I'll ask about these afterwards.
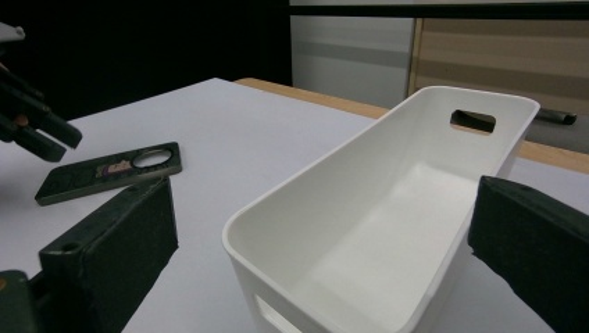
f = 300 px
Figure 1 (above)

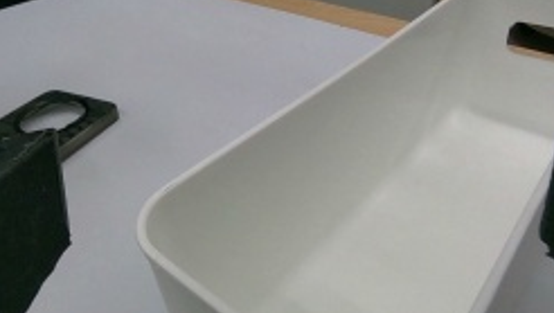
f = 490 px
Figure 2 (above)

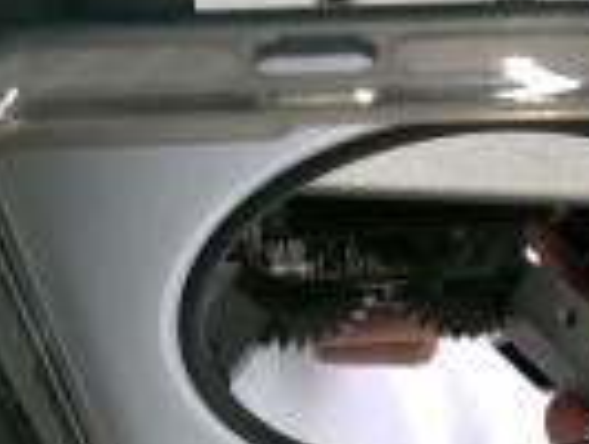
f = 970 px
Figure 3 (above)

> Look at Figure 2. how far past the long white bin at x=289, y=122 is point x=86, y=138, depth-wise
That's about 15.0 cm.
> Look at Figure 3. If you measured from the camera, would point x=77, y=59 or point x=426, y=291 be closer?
That would be point x=77, y=59.
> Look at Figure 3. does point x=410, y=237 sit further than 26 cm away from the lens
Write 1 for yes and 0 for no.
0
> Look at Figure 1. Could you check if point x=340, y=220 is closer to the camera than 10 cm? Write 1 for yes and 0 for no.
0
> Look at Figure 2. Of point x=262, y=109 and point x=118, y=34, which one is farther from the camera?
That would be point x=118, y=34.
